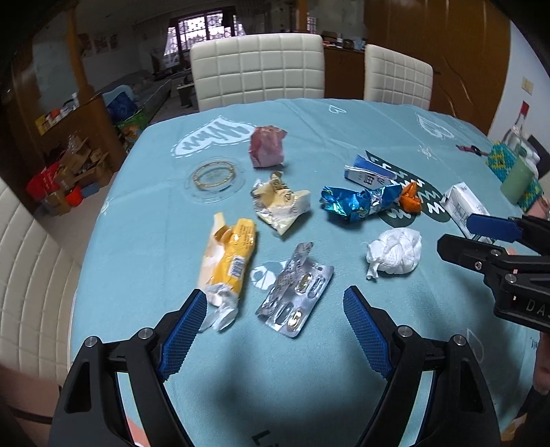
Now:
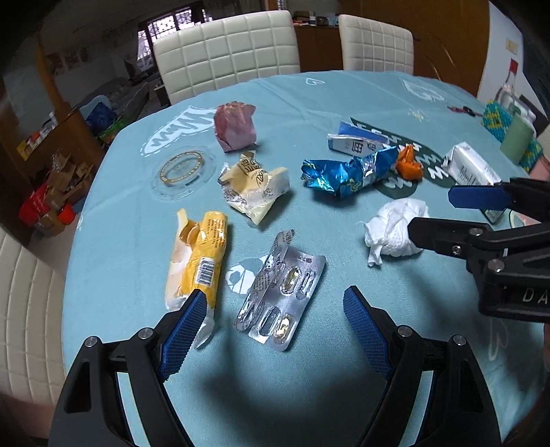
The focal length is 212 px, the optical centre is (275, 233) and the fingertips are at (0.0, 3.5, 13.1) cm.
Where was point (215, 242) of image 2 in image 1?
[245, 245]
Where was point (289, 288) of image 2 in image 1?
[302, 289]
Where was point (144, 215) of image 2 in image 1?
[176, 212]
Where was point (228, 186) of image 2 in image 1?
[258, 199]
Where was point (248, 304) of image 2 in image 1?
[271, 296]
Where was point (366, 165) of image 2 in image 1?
[374, 197]
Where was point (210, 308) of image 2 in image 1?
[237, 298]
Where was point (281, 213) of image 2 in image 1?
[300, 228]
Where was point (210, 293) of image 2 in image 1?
[238, 285]
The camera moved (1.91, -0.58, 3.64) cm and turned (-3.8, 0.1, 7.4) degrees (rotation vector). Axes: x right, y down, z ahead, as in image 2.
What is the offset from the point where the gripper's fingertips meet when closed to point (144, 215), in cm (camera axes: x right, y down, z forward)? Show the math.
Match in image 1: (176, 212)
Lens distortion: too large to triangulate
Estimated depth ≈ 20.4 cm
Right of the camera ≈ -14.6 cm
Down from the camera ≈ -2.1 cm
Offset = (right, down, depth) − fingertips = (-14.6, -2.1, 20.4) − (0.0, 3.5, 13.1) = (-14.6, -5.6, 7.3) cm
Between the fingers? no
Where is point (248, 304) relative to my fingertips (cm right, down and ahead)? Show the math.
Match in image 1: (271, 296)
Lens distortion: small
With the camera's turn undone = (271, 296) rotated by (3.8, -0.1, -7.4) degrees = (278, 281)
Disparity in x = 278 − 248 = 30 px
Pixels from centre = 278 − 275 = 3 px
Depth = (focal length × move right − pixels from centre × move ahead) / disparity = (212 × 1.91 − 3 × 3.64) / 30 = (404.92 − 10.92) / 30 = 394 / 30 = 13.1 cm
Right of the camera ≈ -1.7 cm
Down from the camera ≈ 4.6 cm
Offset = (right, down, depth) − fingertips = (-1.7, 4.6, 13.1) − (0.0, 3.5, 13.1) = (-1.7, 1.1, 0.0) cm
Between the fingers? maybe
